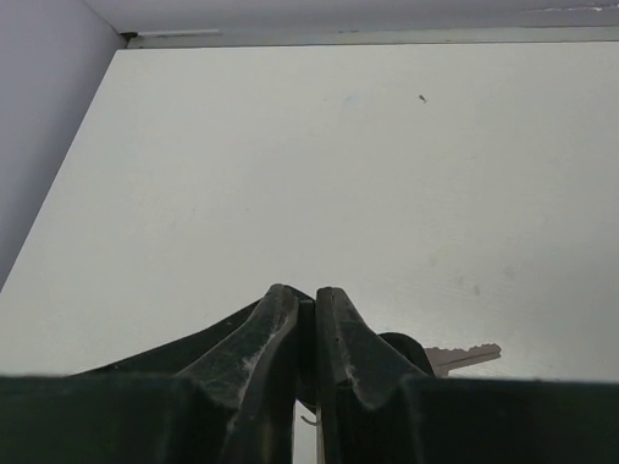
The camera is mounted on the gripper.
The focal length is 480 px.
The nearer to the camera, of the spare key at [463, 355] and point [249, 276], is the spare key at [463, 355].
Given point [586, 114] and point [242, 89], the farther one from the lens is point [242, 89].
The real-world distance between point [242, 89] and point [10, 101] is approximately 0.336 m.
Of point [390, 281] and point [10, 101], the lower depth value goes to point [390, 281].
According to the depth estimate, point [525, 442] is 0.030 m from the camera.
